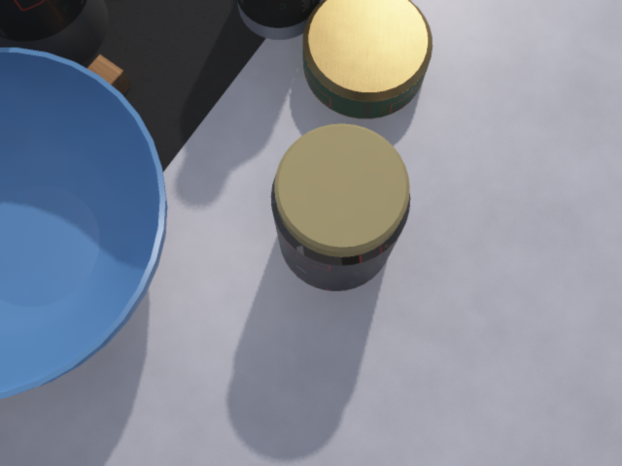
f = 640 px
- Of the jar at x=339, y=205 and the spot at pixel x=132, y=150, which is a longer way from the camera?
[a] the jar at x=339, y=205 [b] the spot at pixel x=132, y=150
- b
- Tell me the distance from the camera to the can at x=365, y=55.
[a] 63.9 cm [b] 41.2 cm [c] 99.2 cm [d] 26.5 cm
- b
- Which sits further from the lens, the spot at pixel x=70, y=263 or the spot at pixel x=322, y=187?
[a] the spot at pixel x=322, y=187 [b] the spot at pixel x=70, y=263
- b
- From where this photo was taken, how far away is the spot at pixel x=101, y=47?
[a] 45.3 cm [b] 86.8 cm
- a
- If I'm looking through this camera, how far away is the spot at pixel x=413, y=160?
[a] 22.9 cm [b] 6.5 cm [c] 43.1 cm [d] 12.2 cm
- c
